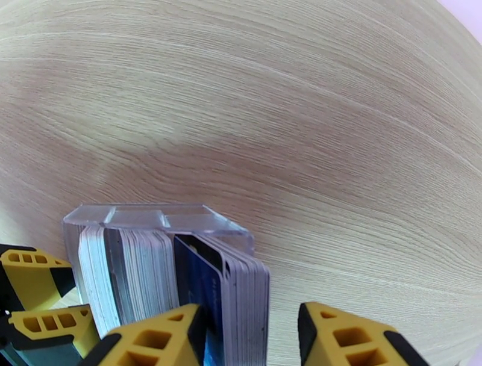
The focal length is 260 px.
Can you confirm the blue card lies to the right of the end effector? Write 1 for yes and 0 for no. 0
Let me know the depth of the blue card. Roughly is fine. Reply in plain English. Approximately 90 millimeters.
In the end effector frame, what up/down move lines me up with the blue card? Roughly is fine. Reply in plain English. Moving 20 millimeters up aligns it.
